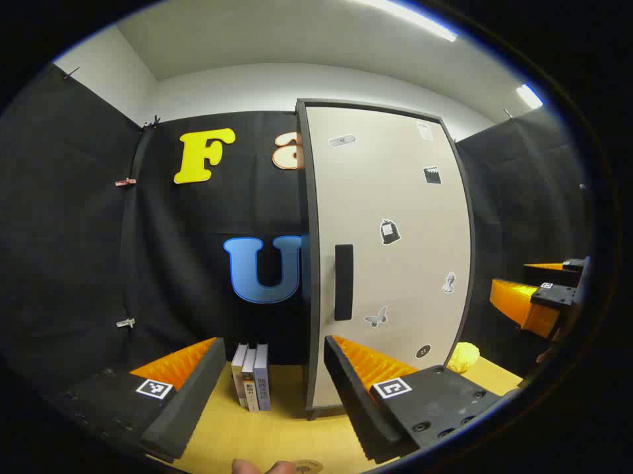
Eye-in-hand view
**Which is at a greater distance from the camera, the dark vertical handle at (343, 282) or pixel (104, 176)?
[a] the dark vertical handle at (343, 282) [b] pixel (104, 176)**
[b]

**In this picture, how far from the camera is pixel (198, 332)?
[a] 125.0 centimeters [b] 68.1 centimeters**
[b]

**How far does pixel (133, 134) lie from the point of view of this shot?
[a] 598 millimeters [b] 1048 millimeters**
[a]

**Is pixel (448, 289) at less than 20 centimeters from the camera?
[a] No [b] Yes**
[a]

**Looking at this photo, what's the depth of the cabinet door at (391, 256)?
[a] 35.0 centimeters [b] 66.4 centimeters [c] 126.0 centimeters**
[a]

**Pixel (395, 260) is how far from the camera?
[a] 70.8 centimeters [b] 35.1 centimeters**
[b]

